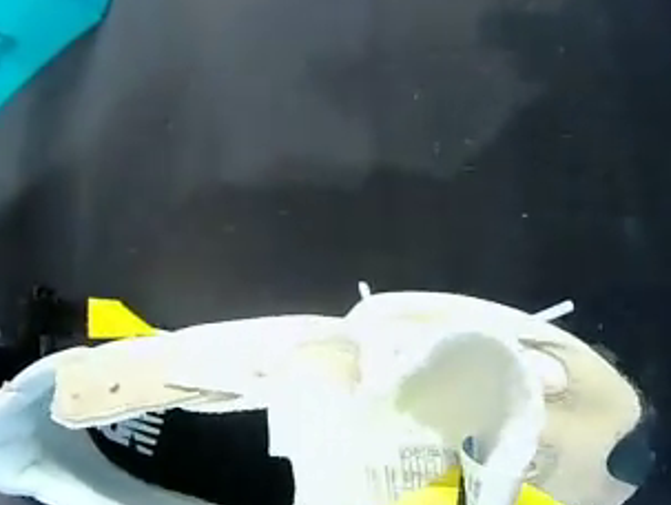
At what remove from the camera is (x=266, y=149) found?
0.753ft

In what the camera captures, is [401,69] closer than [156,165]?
Yes

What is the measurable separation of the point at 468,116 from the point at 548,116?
0.034m

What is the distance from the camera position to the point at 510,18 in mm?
182

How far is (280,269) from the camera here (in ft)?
0.723

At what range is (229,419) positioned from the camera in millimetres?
195

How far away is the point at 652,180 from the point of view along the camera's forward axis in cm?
15.1

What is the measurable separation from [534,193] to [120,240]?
0.792 feet

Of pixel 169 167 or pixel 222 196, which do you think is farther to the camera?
pixel 169 167

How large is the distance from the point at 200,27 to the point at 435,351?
25.3 centimetres

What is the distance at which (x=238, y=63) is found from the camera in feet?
0.804

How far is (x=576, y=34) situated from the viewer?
0.168 metres

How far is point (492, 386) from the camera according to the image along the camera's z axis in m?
0.104

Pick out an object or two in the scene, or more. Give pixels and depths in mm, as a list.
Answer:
- white tongue [481,397]: 105 mm

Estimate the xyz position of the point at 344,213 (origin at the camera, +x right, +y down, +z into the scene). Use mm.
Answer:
(4, -17, 208)

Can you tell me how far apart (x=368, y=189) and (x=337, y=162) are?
0.021 m

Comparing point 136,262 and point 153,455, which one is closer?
point 153,455

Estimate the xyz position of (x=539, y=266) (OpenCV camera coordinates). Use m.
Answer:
(0.079, 0.005, 0.169)
